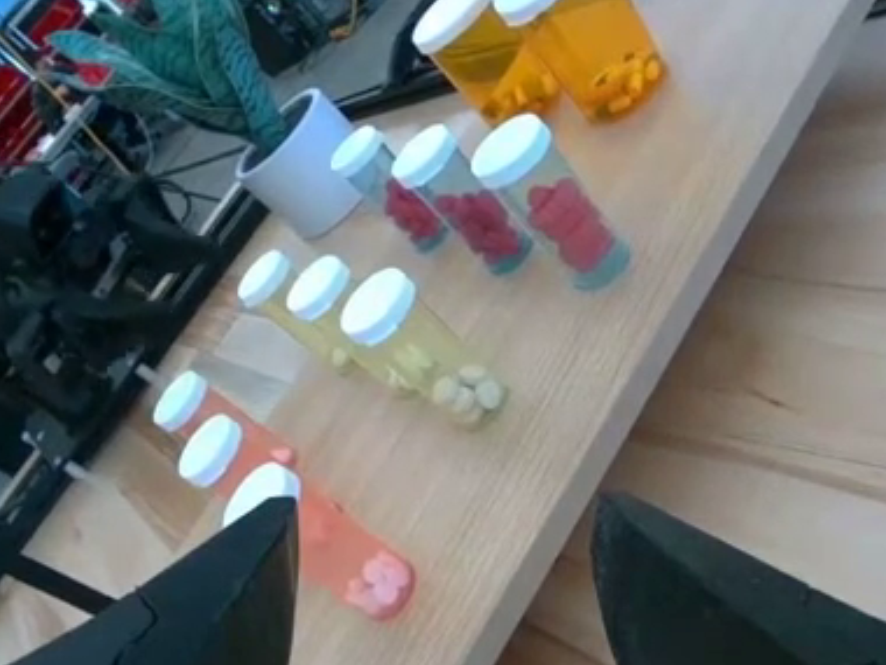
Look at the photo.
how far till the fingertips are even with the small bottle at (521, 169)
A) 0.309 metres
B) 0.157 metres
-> B
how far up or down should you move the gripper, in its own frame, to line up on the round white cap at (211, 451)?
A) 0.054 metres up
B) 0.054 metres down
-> B
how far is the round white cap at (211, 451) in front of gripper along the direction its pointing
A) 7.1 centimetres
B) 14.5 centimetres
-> B
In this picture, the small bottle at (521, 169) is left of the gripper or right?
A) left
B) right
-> B
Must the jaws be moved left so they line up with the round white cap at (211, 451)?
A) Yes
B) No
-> A
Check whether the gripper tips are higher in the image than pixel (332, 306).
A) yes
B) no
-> B
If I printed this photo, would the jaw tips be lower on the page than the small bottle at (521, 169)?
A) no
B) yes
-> B
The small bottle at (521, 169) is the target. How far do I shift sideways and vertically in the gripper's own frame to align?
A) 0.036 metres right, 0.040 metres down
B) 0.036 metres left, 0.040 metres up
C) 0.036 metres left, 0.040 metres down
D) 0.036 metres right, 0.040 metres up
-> D
